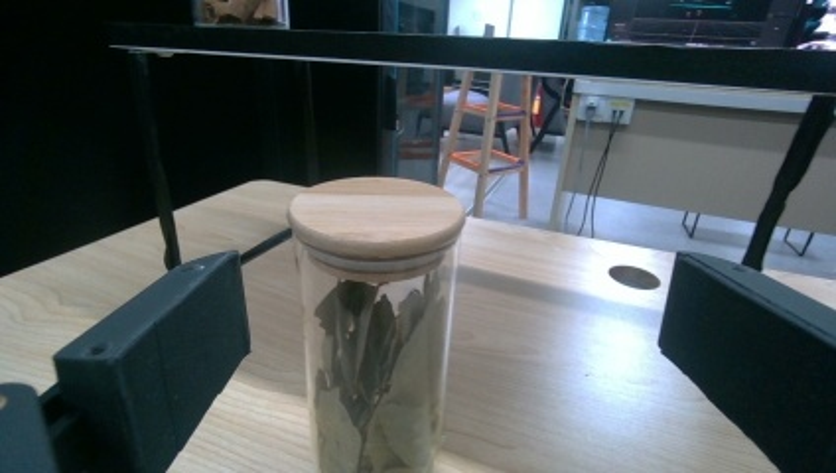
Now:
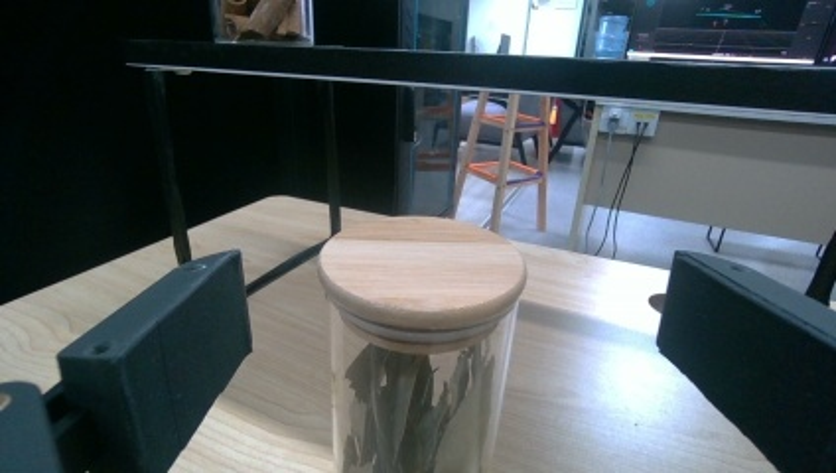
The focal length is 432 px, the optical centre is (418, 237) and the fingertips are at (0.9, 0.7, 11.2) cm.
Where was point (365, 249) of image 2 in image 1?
[329, 200]
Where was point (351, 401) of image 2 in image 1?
[322, 339]
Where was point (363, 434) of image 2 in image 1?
[331, 361]
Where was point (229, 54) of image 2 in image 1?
[208, 36]
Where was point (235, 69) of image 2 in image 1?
[214, 51]
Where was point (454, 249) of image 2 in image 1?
[405, 200]
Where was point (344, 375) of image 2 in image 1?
[313, 313]
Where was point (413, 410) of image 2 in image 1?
[371, 337]
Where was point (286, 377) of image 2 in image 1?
[267, 341]
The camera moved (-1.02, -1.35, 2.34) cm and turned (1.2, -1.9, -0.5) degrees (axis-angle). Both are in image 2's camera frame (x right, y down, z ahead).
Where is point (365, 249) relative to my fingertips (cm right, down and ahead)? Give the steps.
Match in image 1: (329, 200)
Lens distortion: small
Corrected for the turn = (329, 200) rotated by (-1.2, 1.9, 0.5) degrees = (344, 209)
Shift in y = 209 − 249 = -40 px
Pixels from centre = 209 − 237 = -28 px
Depth = (focal length × move down − pixels from centre × move ahead) / shift = (432 × (-1.35) − (-28) × 2.34) / (-40) = (-583.2 − (-65.52)) / (-40) = -517.68 / (-40) = 12.9 cm
Right of the camera = (x − centre x) × depth / focal length = (365 − 418) × 12.9 / 432 = -1.6 cm
Down from the camera = (y − centre y) × depth / focal length = (249 − 237) × 12.9 / 432 = 0.4 cm
Offset = (right, down, depth) − fingertips = (-1.6, 0.4, 12.9) − (0.9, 0.7, 11.2) = (-2.5, -0.3, 1.7) cm
Is that point where the fingertips would close? no
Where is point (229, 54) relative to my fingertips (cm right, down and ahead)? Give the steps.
Match in image 1: (208, 36)
Lens distortion: small
Corrected for the turn = (208, 36) rotated by (-1.2, 1.9, 0.5) degrees = (229, 48)
Shift in y = 48 − 54 = -6 px, too small to triangulate
Depth by eye ≈ 24.1 cm
Right of the camera = (x − centre x) × depth / focal length = (229 − 418) × 24.1 / 432 = -10.5 cm
Down from the camera = (y − centre y) × depth / focal length = (54 − 237) × 24.1 / 432 = -10.2 cm
Offset = (right, down, depth) − fingertips = (-10.5, -10.2, 24.1) − (0.9, 0.7, 11.2) = (-11.4, -10.9, 12.9) cm
Is that point where the fingertips would close? no
